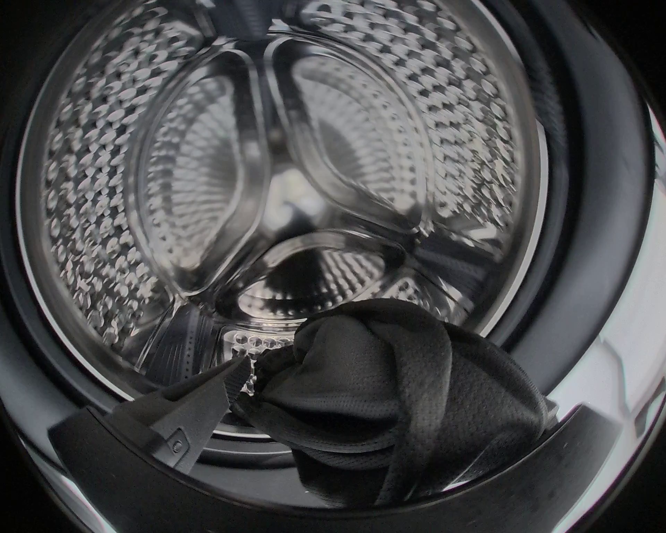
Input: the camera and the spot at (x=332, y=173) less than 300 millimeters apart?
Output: yes
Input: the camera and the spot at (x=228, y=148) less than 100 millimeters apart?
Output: no
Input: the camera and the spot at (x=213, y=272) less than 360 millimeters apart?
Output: yes
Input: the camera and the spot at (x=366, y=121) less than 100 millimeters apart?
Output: no
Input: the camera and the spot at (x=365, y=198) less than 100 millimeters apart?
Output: no
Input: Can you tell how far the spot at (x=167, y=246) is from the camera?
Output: 201 millimeters
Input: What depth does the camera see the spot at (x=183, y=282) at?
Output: 218 millimeters
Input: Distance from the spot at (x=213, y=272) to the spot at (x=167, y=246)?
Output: 80 millimeters
